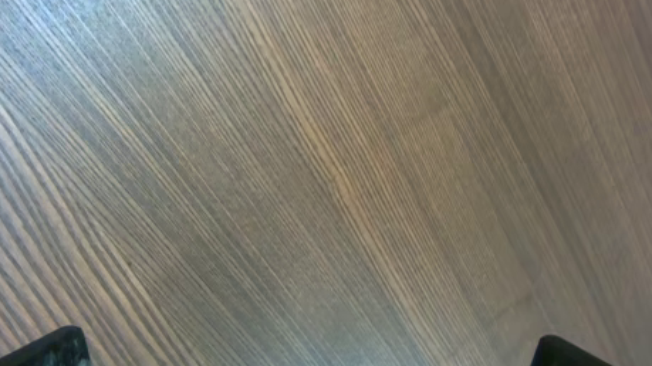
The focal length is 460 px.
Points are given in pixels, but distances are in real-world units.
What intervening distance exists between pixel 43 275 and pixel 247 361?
0.126 m

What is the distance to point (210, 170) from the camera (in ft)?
0.858

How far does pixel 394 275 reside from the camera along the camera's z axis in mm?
312

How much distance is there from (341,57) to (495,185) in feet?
0.478

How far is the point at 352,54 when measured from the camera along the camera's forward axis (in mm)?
285

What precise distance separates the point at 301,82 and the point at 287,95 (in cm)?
1.2

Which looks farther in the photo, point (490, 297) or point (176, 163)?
point (490, 297)

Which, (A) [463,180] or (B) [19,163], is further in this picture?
(A) [463,180]

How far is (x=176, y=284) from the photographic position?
0.261 metres

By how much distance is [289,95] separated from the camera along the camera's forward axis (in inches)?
10.76

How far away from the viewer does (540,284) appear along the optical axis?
360mm

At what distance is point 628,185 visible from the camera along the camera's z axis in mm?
383

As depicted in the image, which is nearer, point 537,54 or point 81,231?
point 81,231

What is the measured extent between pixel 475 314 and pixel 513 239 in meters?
0.063

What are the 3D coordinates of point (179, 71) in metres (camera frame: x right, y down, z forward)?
(-0.080, -0.061, 0.250)

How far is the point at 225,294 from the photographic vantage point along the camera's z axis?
0.271 m

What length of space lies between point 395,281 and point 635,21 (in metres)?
0.281

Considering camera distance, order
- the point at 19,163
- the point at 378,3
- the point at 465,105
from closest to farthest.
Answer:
the point at 19,163 < the point at 378,3 < the point at 465,105

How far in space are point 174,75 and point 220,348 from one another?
16.1cm

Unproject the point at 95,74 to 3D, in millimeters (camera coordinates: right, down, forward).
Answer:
(-119, -56, 236)

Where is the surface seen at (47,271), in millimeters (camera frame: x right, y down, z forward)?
(-146, 47, 236)

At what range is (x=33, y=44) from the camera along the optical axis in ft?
0.736

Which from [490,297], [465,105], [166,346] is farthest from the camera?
[490,297]
